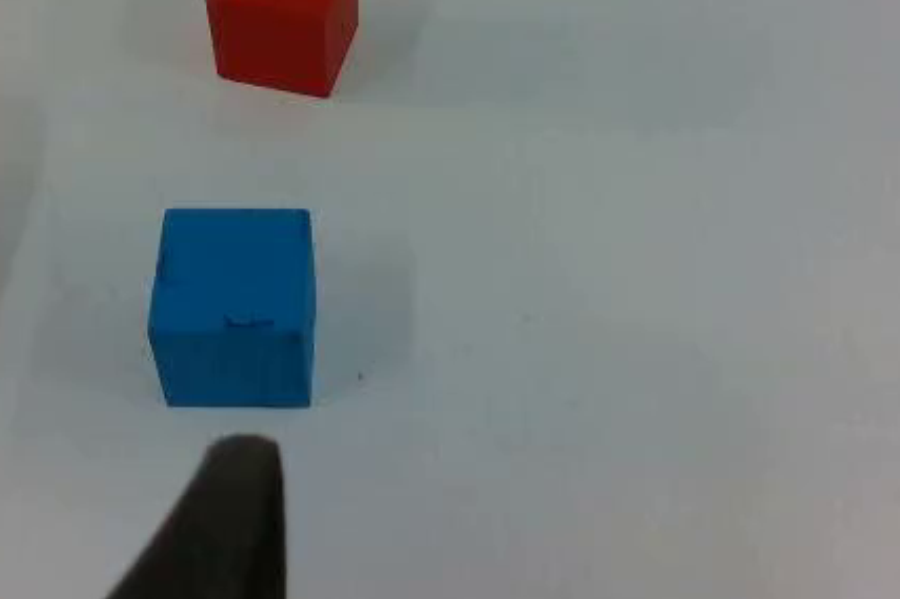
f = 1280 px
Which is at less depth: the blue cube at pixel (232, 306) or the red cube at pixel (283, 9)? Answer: The closer one is the blue cube.
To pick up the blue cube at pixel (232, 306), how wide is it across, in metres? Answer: Just about 0.052 metres.
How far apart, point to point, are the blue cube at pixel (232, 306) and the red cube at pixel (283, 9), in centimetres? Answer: My estimate is 14.0 centimetres.
